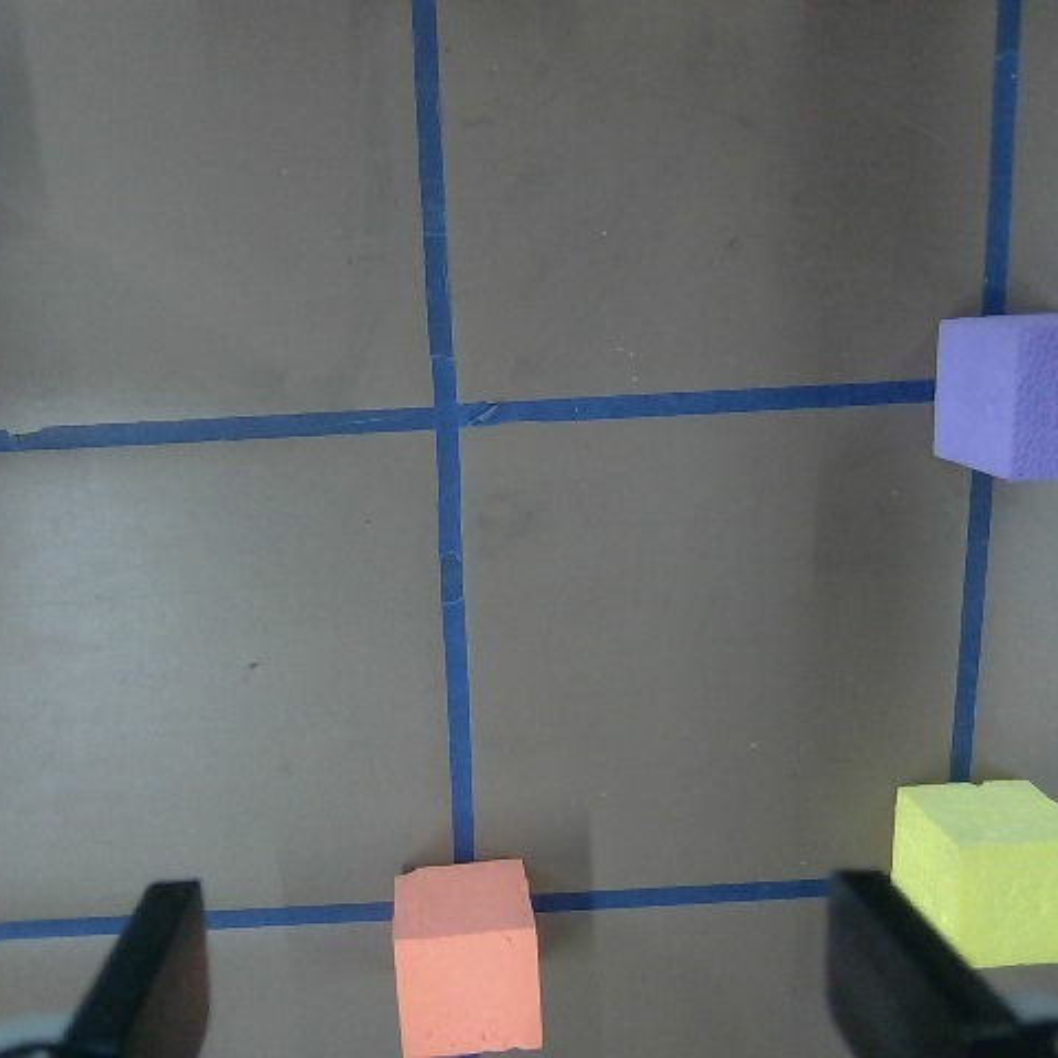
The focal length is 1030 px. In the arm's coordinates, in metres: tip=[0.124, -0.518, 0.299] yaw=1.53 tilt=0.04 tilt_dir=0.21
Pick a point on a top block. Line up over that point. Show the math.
Top block: pixel (1034, 391)
Going straight down, the gripper lands at: (455, 555)
Gap right in the picture ≈ 0.215 m
Gap up in the picture ≈ 0.069 m
Picture right, in the arm's axes = (cos(yaw), sin(yaw)) = (cos(1.53), sin(1.53)) = (0.041, 0.999)
Picture up, in the arm's axes = (-sin(yaw), cos(yaw)) = (-0.999, 0.041)
Move = gap right × picture right + gap up × picture up = 0.215 × (0.041, 0.999) + 0.069 × (-0.999, 0.041) = (-0.060, 0.218) m
Target = tip + move = (0.124, -0.518) + (-0.060, 0.218) = (0.064, -0.300) m
Length of the move = √((-0.060)² + 0.218²) = 0.226 m
Lined up before moving (within 0.02 m)? 0.226 ≥ 0.02, so no
